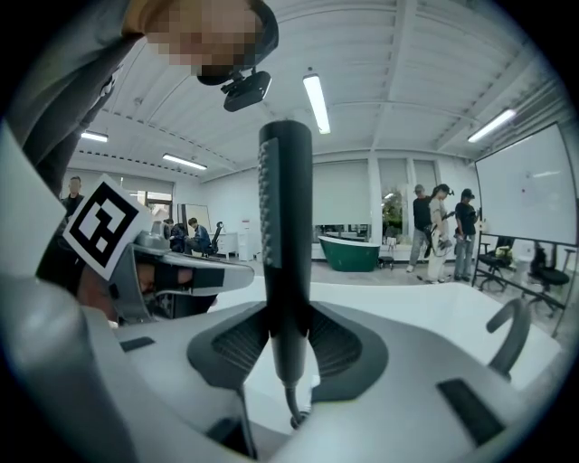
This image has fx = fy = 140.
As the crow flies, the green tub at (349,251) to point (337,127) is 2.4 metres.
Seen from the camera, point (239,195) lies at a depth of 3.9 metres.
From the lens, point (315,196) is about 3.3 metres away.
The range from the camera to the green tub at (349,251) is 2.4 metres.
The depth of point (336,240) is 2.7 metres.
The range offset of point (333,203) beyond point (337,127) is 1.0 metres.
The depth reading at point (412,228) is 2.6 metres.
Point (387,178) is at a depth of 2.7 metres.
